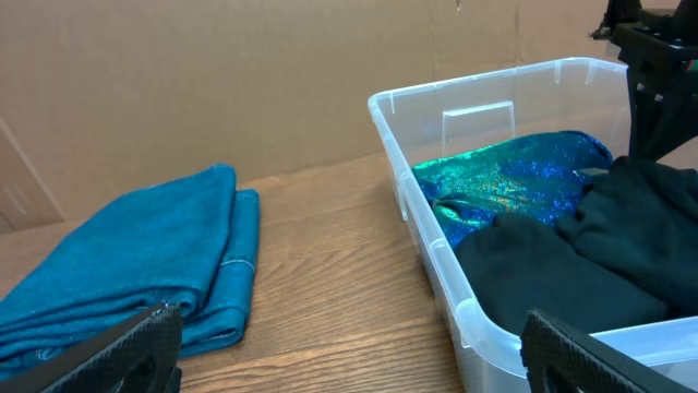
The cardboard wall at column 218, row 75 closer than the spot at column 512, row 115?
Nope
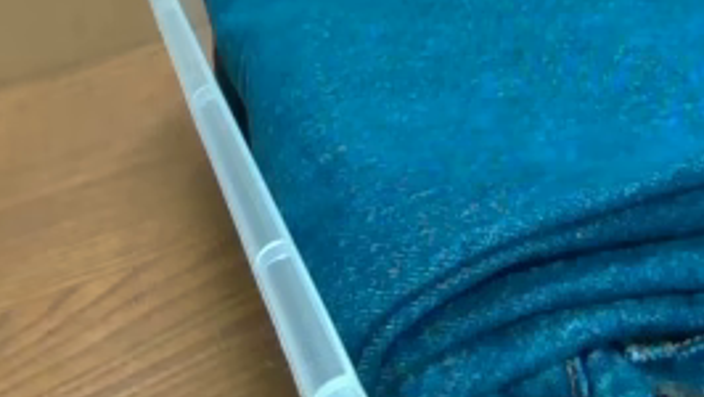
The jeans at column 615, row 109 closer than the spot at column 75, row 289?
Yep
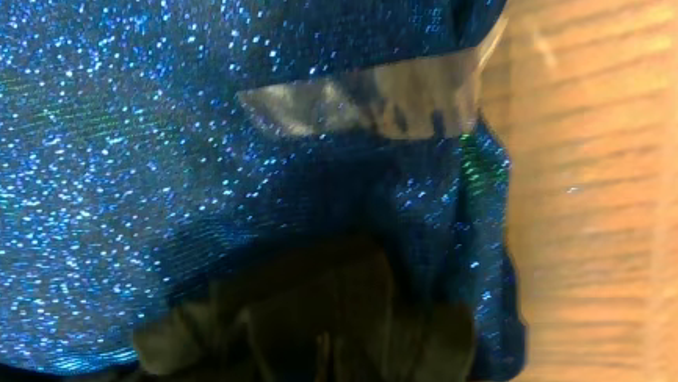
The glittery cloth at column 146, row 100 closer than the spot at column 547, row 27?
Yep
